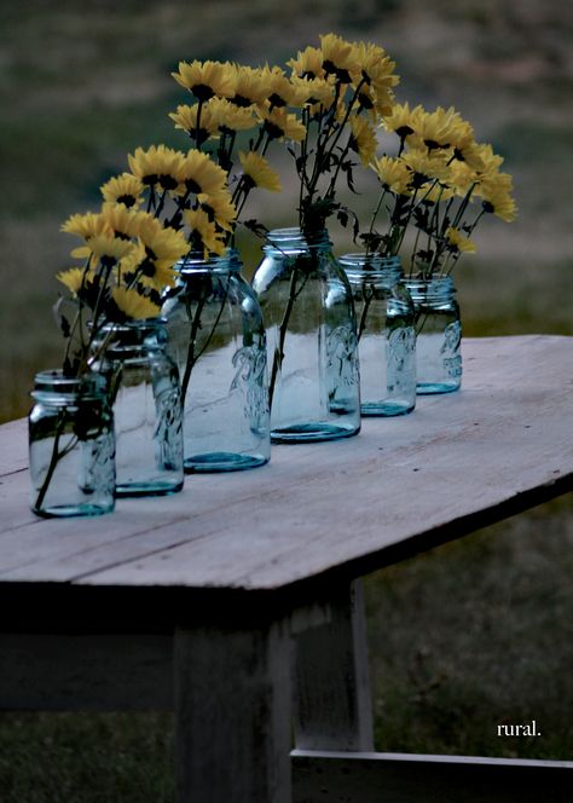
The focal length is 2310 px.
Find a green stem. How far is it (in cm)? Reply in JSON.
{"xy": [282, 335], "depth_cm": 248.0}
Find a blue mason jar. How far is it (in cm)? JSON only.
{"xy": [220, 365], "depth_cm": 236.1}
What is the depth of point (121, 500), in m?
2.239
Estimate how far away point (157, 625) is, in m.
1.992
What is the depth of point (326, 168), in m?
2.436
